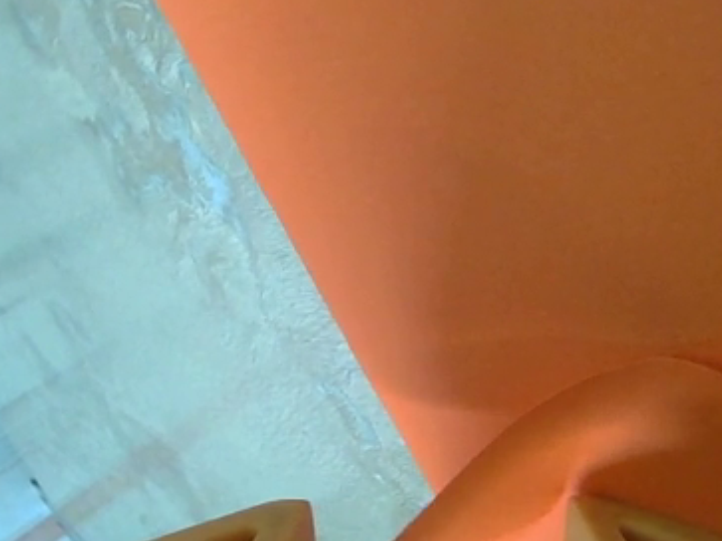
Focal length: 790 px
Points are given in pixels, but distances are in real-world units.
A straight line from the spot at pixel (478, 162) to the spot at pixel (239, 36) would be 3.6 cm long.
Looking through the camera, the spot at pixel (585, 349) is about 7.6 cm away.
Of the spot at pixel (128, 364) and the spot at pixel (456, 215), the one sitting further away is the spot at pixel (128, 364).
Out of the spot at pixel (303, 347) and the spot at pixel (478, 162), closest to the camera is the spot at pixel (478, 162).
